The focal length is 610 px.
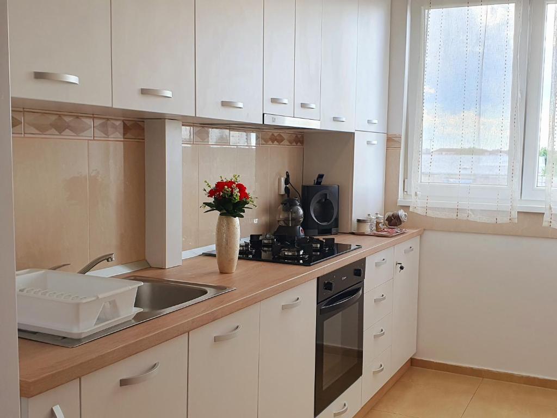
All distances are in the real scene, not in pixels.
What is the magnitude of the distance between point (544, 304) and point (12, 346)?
331 cm

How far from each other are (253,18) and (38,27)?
1.10 metres

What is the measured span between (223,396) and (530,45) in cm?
283

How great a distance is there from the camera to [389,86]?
155 inches

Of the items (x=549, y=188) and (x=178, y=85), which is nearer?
(x=178, y=85)

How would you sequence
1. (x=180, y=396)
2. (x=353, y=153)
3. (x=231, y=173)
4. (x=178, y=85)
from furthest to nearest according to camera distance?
(x=353, y=153)
(x=231, y=173)
(x=178, y=85)
(x=180, y=396)

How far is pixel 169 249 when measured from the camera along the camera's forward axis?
2418 millimetres

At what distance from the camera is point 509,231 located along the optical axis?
3.68 metres

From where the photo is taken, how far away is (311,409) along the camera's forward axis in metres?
2.50

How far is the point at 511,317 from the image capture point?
147 inches

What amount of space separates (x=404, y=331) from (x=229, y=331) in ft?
6.85

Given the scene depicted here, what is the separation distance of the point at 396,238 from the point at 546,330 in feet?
3.62

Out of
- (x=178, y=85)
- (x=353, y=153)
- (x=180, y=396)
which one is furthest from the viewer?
(x=353, y=153)

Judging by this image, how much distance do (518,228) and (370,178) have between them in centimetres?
92

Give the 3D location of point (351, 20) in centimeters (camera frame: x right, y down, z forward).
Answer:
(39, -102, 333)

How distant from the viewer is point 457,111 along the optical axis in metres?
3.73

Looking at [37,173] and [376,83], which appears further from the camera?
[376,83]

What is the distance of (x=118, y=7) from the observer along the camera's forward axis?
5.81ft

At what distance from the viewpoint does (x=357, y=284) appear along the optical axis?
9.65ft

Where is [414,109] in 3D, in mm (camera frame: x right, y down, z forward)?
(866, -631, 3900)

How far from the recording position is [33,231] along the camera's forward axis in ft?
6.42

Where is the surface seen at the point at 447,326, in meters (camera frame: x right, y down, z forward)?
(1.08, 0.75, 3.91)
